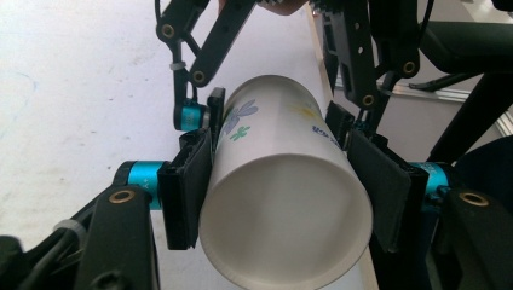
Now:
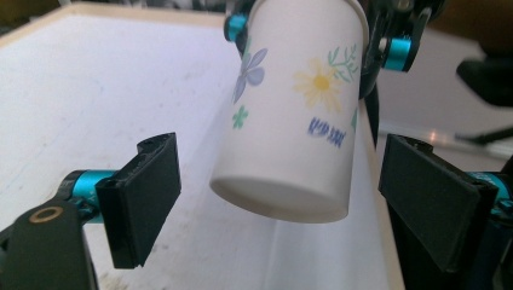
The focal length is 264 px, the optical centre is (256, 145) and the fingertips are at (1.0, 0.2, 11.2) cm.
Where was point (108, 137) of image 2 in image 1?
[54, 145]
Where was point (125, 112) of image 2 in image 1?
[69, 113]
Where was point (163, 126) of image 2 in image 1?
[118, 125]
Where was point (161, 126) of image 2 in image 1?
[116, 125]
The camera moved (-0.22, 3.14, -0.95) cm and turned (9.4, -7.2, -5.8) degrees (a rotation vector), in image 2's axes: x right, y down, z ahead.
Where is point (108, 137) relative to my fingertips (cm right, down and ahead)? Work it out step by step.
In image 1: (54, 145)
Lens distortion: small
Corrected for the turn = (54, 145) rotated by (-9.4, 7.2, 5.8) degrees = (100, 169)
Shift in y = 169 - 137 = 32 px
Pixels from centre = 169 - 145 = 24 px
Depth = (focal length * move down - pixels from centre * move ahead) / shift = (264 * 3.14 - 24 * (-0.95)) / 32 = (828.96 - (-22.8)) / 32 = 851.76 / 32 = 26.6 cm
Right of the camera ~ -15.1 cm
Down from the camera ~ -0.8 cm
From the fingertips = (right, down, depth) - fingertips = (-15.1, -0.8, 26.6) - (1.0, 0.2, 11.2) = (-16.1, -1.0, 15.4) cm
Between the fingers? no
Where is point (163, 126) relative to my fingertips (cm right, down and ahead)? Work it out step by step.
In image 1: (118, 125)
Lens distortion: small
Corrected for the turn = (118, 125) rotated by (-9.4, 7.2, 5.8) degrees = (159, 157)
Shift in y = 157 - 126 = 31 px
Pixels from centre = 157 - 145 = 12 px
Depth = (focal length * move down - pixels from centre * move ahead) / shift = (264 * 3.14 - 12 * (-0.95)) / 31 = (828.96 - (-11.4)) / 31 = 840.36 / 31 = 27.1 cm
Right of the camera = (x - centre x) * depth / focal length = (163 - 256) * 27.1 / 264 = -9.5 cm
Down from the camera = (y - centre y) * depth / focal length = (126 - 145) * 27.1 / 264 = -2.0 cm
From the fingertips = (right, down, depth) - fingertips = (-9.5, -2.0, 27.1) - (1.0, 0.2, 11.2) = (-10.5, -2.2, 15.9) cm
Between the fingers? no
